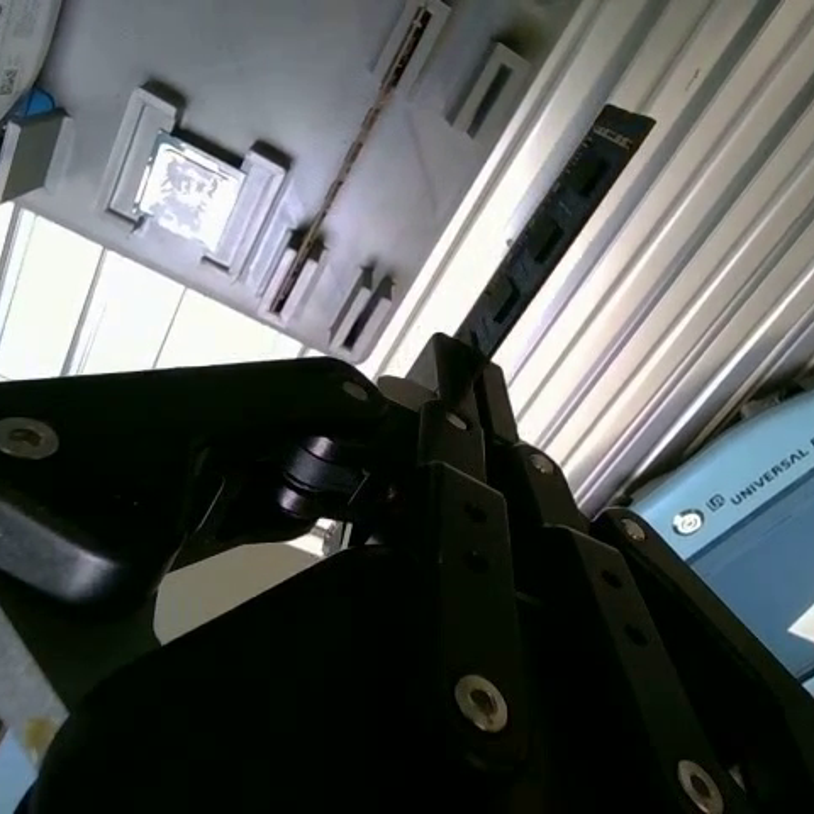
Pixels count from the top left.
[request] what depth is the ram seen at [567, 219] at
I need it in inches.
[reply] Close to 5.5 inches.
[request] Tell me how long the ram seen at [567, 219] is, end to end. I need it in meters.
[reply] Estimated 0.059 meters.
